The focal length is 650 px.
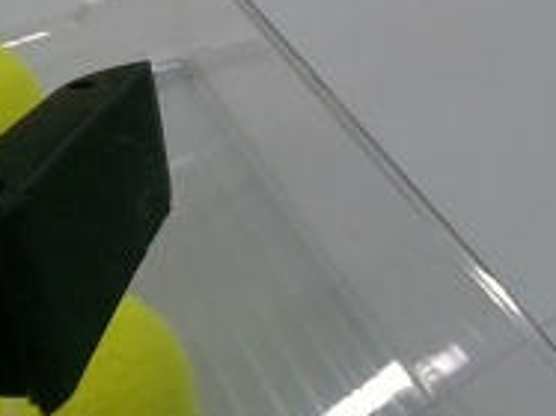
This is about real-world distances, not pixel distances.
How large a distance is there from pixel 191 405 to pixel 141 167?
0.095 meters

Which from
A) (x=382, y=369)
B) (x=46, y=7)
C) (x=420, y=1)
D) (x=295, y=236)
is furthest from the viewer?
(x=420, y=1)

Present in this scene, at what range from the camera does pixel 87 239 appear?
3.20 inches

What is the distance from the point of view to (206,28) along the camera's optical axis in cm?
27.3

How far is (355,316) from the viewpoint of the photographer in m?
0.216

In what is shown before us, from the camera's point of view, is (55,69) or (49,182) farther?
(55,69)

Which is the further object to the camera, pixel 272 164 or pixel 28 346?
pixel 272 164

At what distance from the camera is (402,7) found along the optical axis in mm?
316

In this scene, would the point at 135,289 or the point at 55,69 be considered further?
the point at 55,69

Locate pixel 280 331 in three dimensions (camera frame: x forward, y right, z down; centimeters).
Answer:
(21.4, 0.2, 3.9)

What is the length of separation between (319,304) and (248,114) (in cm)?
9.2

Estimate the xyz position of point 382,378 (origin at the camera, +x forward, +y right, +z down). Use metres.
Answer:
(0.204, 0.033, 0.053)

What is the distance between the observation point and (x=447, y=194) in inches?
9.64

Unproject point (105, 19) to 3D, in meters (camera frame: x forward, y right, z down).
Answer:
(0.283, -0.072, -0.081)

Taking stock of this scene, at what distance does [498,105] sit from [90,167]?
0.751 ft

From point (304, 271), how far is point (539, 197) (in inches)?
3.85

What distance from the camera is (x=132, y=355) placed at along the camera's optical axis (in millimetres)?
162

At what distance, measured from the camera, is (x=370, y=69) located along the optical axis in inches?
11.36

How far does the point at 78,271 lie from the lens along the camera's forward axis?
80 mm

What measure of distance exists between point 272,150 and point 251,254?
4.9 centimetres

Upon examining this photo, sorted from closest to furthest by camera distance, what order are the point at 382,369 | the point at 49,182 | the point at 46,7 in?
the point at 49,182, the point at 382,369, the point at 46,7

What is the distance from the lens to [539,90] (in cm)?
27.8

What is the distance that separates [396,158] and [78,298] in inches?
7.58
